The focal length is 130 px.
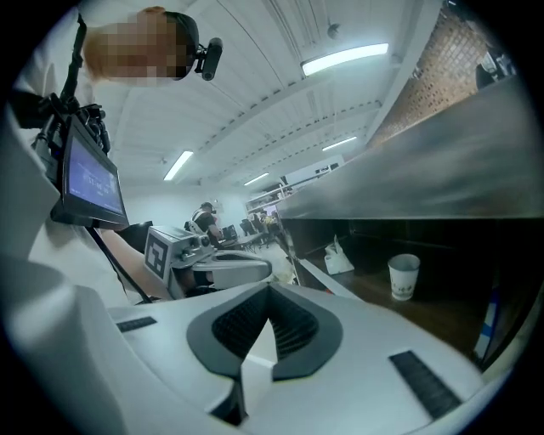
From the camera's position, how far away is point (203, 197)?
355.1cm

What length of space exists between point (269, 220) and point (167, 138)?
9.905 feet

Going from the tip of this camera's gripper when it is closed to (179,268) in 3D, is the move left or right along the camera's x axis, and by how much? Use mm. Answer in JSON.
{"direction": "left", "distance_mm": 118}

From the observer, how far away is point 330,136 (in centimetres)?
300.7

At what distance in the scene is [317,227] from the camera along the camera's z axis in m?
0.64

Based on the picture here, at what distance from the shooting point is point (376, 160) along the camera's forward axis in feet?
0.33

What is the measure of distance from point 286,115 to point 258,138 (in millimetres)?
804

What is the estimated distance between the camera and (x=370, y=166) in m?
0.11

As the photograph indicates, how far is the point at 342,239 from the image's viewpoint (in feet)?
2.16

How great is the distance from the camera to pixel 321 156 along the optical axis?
11.382ft

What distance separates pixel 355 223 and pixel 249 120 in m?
2.18

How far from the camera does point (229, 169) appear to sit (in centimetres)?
362.8

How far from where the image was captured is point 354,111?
202.3 cm

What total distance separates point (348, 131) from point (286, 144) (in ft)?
5.83

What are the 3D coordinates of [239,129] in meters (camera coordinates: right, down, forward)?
(-0.599, -1.648, 2.088)

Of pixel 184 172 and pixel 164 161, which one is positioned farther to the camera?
pixel 184 172

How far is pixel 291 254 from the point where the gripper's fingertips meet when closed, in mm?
600

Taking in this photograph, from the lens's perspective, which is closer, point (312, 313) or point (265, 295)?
point (312, 313)

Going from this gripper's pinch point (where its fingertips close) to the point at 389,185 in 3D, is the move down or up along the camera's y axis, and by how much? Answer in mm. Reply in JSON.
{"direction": "up", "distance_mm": 84}

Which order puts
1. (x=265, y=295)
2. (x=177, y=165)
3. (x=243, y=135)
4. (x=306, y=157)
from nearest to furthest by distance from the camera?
1. (x=265, y=295)
2. (x=177, y=165)
3. (x=243, y=135)
4. (x=306, y=157)

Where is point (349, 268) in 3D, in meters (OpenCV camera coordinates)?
(0.262, 0.168, 0.377)

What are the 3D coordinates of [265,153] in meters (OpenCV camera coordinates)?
(-0.150, -1.662, 3.101)

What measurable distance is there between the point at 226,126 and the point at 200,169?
155.1cm

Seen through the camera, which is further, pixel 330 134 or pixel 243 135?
pixel 330 134

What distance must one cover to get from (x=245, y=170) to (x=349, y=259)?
390.6cm

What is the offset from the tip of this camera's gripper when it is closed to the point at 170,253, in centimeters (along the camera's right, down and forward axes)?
(-12.8, -0.5, 3.7)

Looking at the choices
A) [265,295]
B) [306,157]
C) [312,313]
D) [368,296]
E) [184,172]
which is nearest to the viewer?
[312,313]
